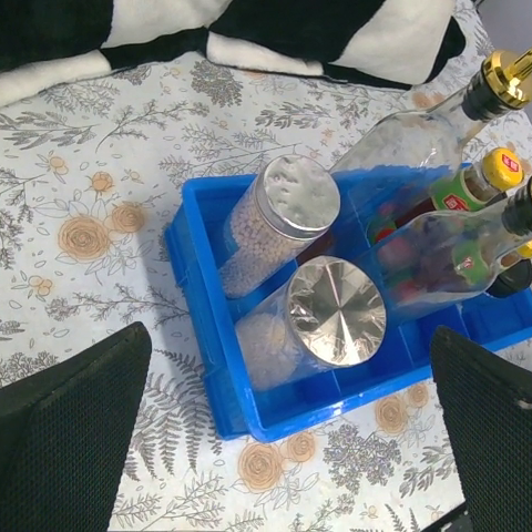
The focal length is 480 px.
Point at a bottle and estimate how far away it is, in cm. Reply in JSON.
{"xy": [463, 191], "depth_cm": 38.0}
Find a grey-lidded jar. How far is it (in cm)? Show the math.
Position in the image: (284, 213)
Edge pixels: (241, 198), (298, 254)
Apparent span = √((298 − 241)² + (254 − 198)²) = 80 px
Actual span ≈ 5.4 cm
Distance = focal length × actual span / apparent span = 480 × 5.4 / 80 = 32.4 cm
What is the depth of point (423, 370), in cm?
39.6
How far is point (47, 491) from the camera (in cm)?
8.6
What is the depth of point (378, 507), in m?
0.430
